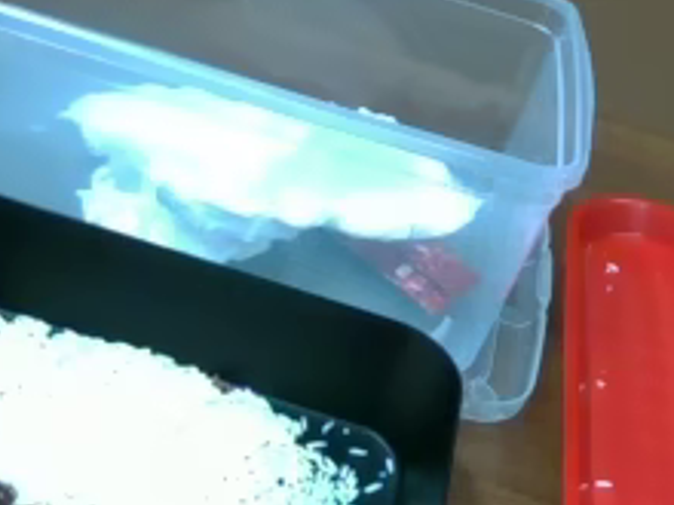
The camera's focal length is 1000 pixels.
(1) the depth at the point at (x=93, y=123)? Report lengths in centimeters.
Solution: Estimated at 33.1 centimeters.
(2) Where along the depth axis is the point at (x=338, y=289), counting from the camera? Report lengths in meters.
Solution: The camera is 0.354 meters from the point at (x=338, y=289).
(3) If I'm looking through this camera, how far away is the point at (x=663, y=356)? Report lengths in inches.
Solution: I'd estimate 16.4 inches.
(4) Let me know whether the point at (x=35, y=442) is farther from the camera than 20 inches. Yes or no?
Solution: no
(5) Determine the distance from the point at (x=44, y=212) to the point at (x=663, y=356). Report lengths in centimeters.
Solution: My estimate is 25.4 centimeters.
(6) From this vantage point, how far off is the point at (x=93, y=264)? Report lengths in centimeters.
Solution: 34.0 centimeters, roughly.
